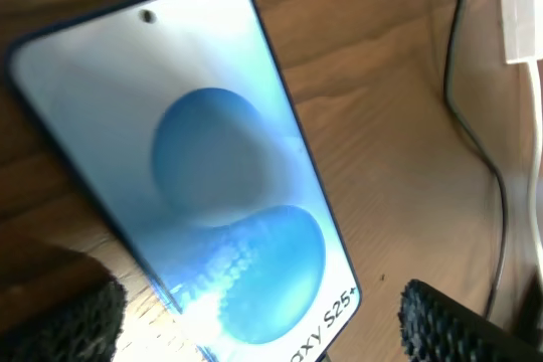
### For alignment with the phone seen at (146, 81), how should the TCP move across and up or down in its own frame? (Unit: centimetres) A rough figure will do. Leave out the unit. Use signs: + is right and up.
[-3, 6]

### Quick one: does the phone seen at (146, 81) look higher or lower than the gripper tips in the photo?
higher

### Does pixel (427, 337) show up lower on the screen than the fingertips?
yes

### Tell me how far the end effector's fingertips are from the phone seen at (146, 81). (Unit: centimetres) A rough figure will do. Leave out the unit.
7

